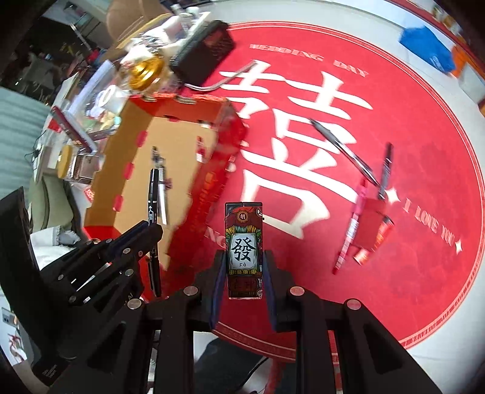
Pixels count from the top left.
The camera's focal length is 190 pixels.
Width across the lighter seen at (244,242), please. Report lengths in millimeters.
~23 millimeters
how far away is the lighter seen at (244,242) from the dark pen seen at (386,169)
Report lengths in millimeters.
~241 millimeters
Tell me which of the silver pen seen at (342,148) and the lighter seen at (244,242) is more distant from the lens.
The silver pen
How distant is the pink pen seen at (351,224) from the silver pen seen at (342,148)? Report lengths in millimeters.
~108 millimeters
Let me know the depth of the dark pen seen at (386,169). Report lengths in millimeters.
~212 millimeters
